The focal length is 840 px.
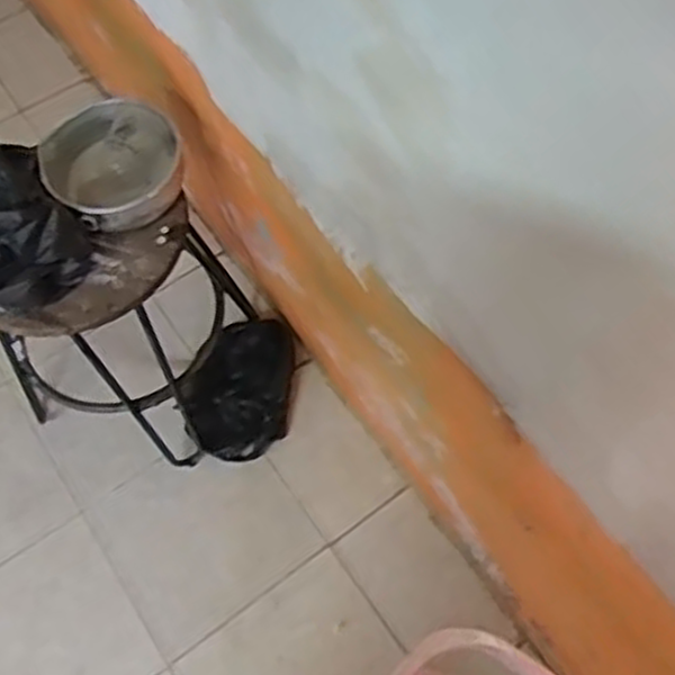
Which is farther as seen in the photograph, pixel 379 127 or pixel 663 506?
pixel 379 127

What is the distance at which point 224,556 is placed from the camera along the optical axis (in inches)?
57.21

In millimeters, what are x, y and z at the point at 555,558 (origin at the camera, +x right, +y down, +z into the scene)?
(254, 256, 979)

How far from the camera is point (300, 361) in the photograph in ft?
5.142

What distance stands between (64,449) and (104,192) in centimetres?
54.9

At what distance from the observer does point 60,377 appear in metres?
1.646

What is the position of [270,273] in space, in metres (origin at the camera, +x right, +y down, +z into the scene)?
(-0.114, -0.110, 1.450)

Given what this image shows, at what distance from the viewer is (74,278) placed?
113.2 cm

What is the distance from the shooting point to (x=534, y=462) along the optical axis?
0.850 m

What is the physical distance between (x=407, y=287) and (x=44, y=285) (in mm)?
515

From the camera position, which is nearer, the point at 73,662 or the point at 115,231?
the point at 115,231

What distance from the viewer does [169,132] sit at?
1168mm

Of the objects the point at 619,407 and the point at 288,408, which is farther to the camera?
the point at 288,408

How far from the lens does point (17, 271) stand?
109.5 cm

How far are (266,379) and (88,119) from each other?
0.543 m

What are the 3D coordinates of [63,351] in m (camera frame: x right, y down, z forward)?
(-0.512, 0.024, 1.616)

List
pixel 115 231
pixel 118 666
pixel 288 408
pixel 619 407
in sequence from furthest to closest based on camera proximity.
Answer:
pixel 288 408, pixel 118 666, pixel 115 231, pixel 619 407

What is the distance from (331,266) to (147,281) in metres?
0.254

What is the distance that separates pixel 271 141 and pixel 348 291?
224 millimetres

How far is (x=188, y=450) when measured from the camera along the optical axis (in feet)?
4.918

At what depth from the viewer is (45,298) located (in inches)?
44.80

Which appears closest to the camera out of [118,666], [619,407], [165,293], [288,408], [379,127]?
[619,407]

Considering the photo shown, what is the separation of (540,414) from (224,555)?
32.78 inches
